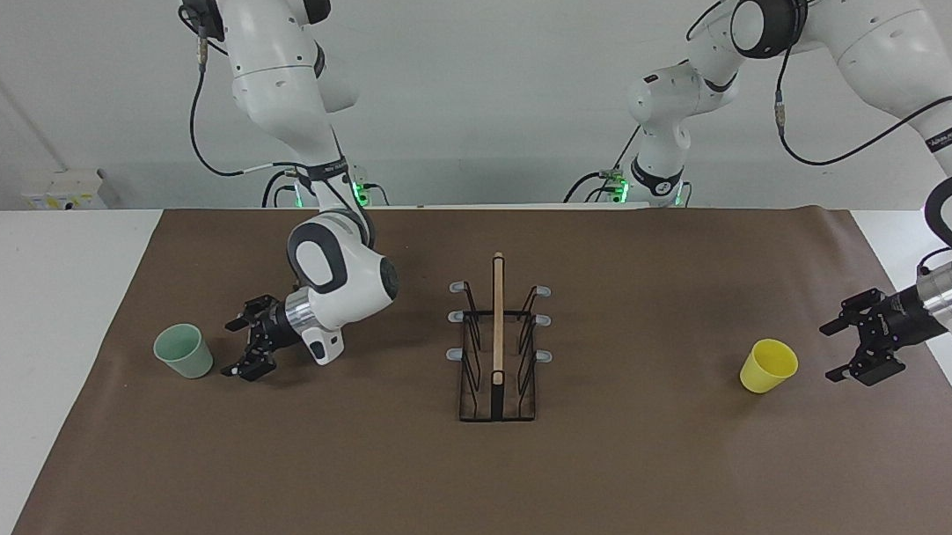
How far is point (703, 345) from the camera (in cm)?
103.6
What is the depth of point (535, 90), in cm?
169.2
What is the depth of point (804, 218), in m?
1.245
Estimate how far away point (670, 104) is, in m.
1.108
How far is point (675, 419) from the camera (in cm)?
95.0
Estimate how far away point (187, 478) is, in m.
0.874
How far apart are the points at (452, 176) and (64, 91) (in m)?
1.199
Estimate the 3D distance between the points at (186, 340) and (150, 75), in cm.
108.1
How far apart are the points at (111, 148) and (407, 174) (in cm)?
96.6
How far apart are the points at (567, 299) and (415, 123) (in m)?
0.987
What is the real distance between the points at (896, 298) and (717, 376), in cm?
31.6
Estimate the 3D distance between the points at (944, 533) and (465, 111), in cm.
156.6
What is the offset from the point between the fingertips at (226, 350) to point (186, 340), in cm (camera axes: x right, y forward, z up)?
-8.1, 1.8, 1.6
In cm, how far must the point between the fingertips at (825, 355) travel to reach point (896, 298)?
14.2
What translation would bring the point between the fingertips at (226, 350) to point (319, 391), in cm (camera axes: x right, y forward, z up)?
15.9, 1.7, -7.4
